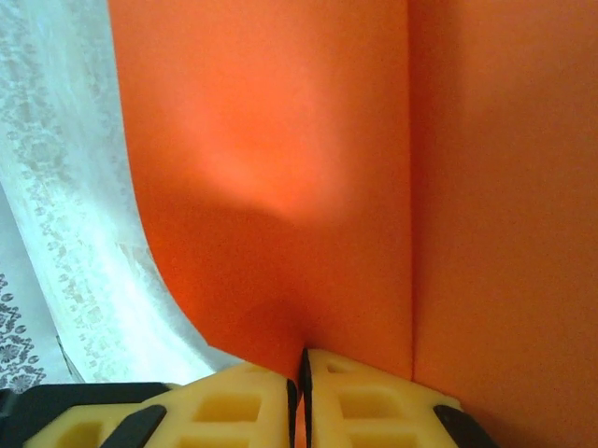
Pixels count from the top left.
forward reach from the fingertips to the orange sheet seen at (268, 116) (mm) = 8
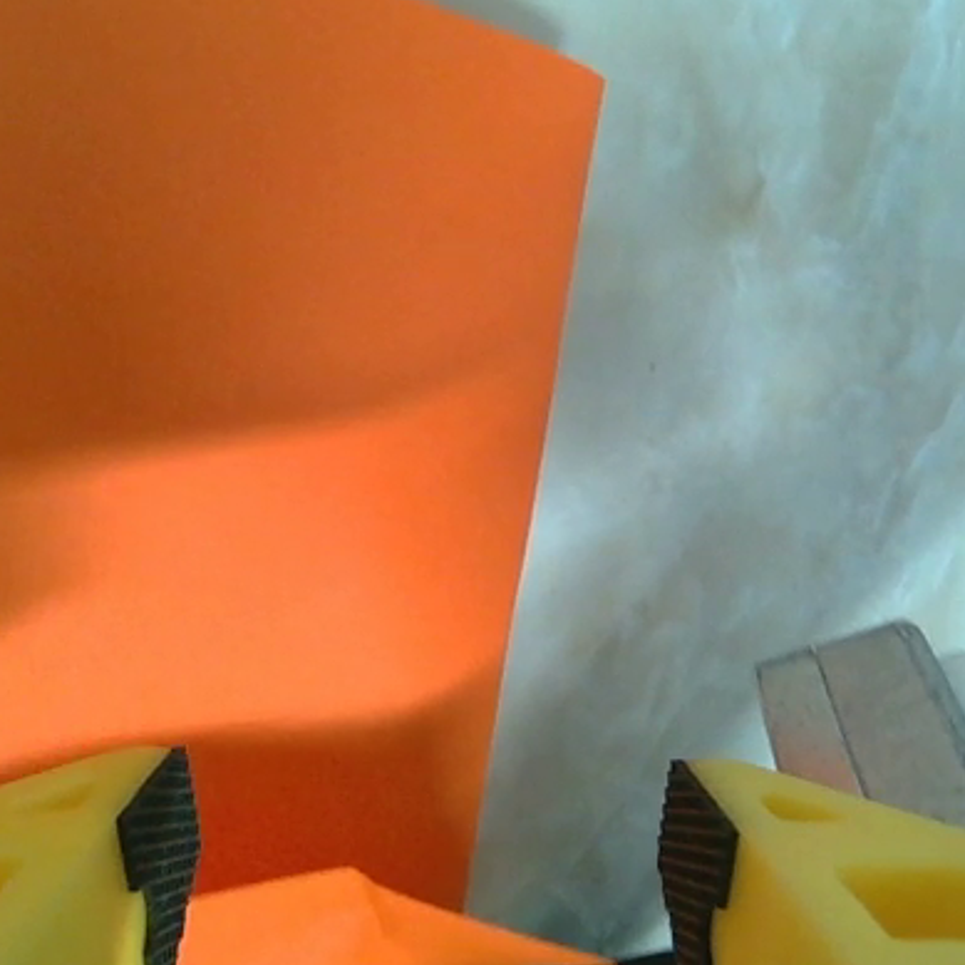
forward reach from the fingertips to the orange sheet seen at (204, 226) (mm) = 47
